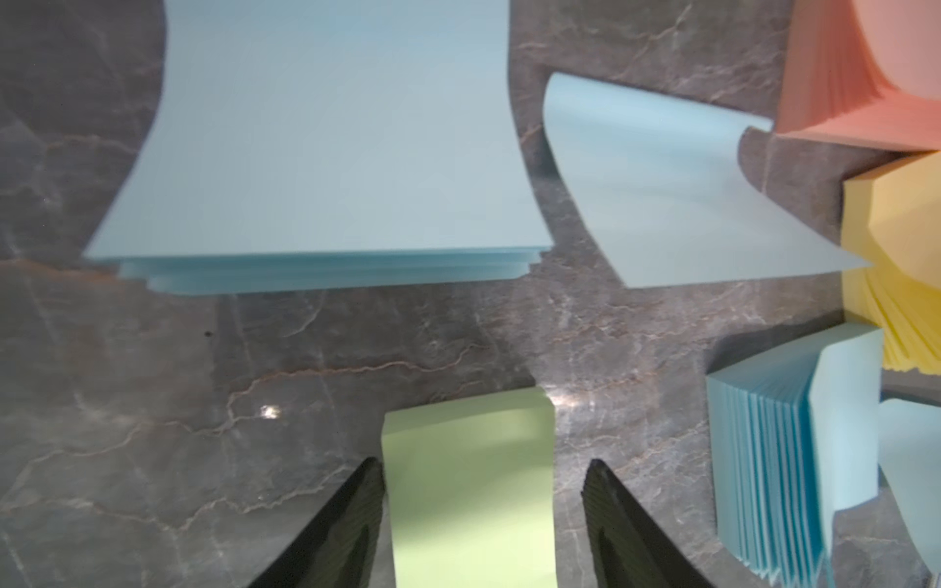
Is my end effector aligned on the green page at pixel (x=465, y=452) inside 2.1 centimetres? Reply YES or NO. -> YES
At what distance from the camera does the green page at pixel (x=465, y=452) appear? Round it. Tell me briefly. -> 9 centimetres, roughly.
